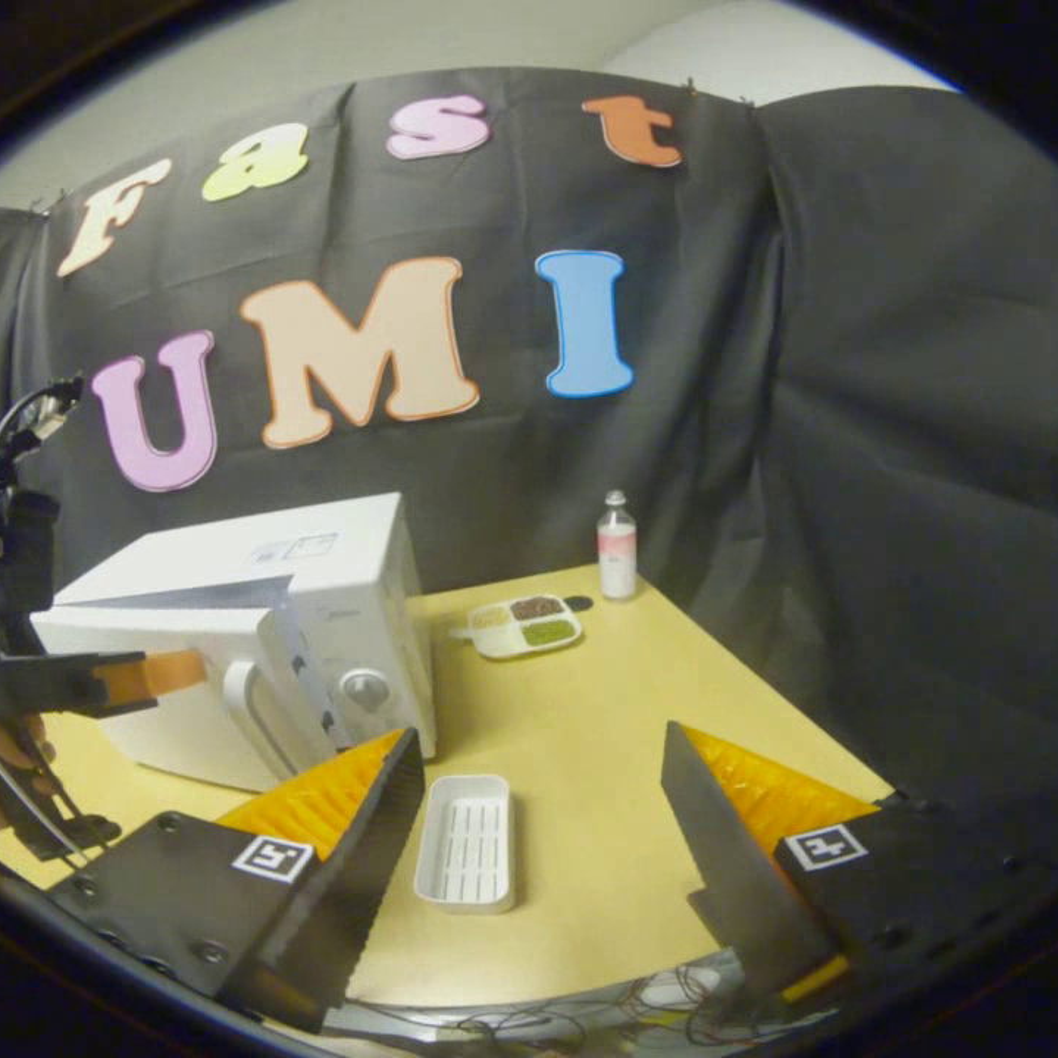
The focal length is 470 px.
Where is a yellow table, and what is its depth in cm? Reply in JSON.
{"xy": [607, 750], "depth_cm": 43.9}
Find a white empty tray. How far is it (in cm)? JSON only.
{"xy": [466, 841], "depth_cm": 33.1}
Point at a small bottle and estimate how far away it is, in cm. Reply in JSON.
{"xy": [617, 547], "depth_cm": 72.5}
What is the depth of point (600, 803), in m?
0.37
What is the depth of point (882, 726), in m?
0.64
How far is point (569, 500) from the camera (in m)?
0.86
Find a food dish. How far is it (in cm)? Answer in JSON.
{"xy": [522, 626], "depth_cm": 68.8}
